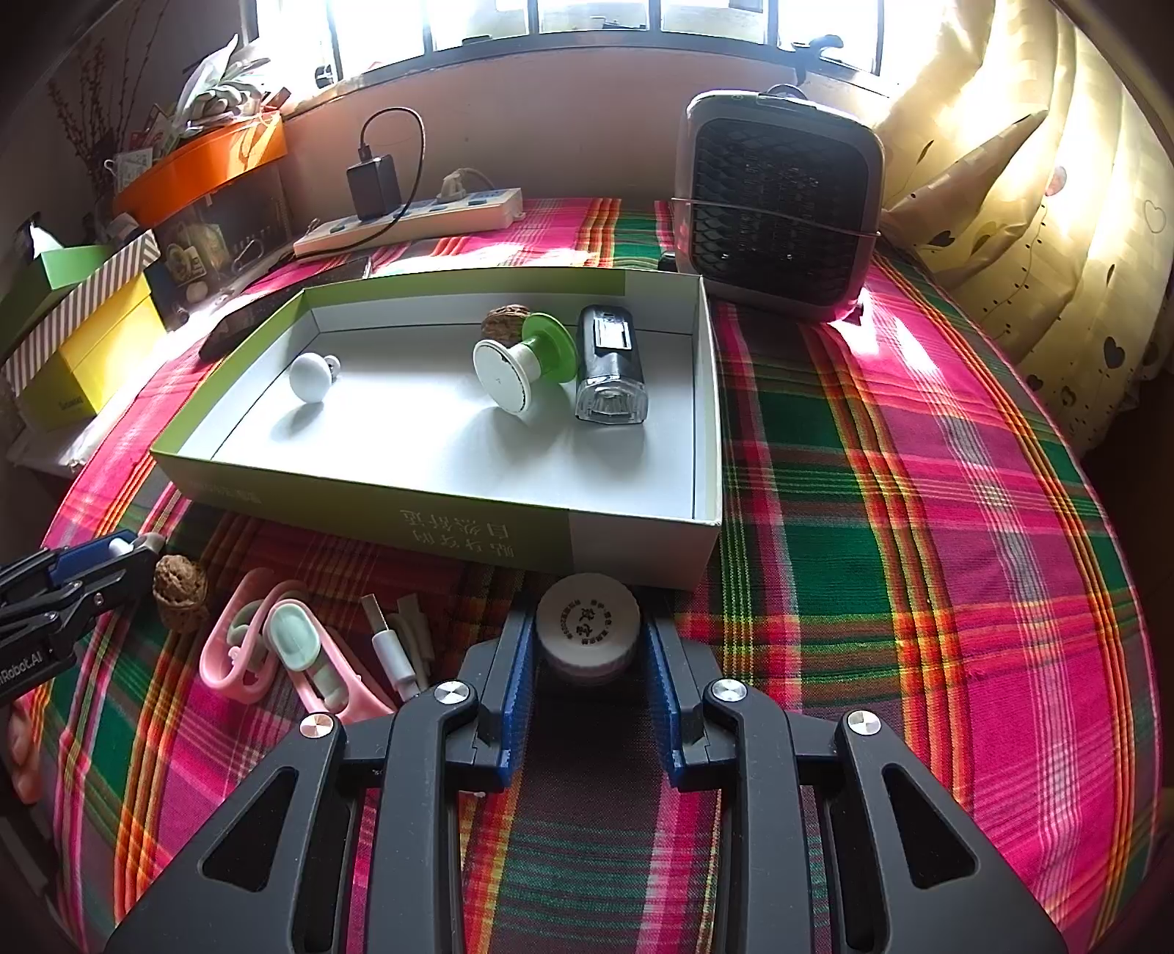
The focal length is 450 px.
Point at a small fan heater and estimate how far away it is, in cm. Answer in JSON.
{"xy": [778, 213], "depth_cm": 18.6}
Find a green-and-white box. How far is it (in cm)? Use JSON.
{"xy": [514, 525], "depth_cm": 11.9}
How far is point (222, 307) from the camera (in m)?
0.34
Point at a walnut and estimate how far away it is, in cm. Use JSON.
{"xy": [505, 321], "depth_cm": 19.4}
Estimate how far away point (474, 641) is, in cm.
12.5
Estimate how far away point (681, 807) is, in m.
0.09
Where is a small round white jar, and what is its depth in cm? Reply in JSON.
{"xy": [588, 624], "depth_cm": 10.9}
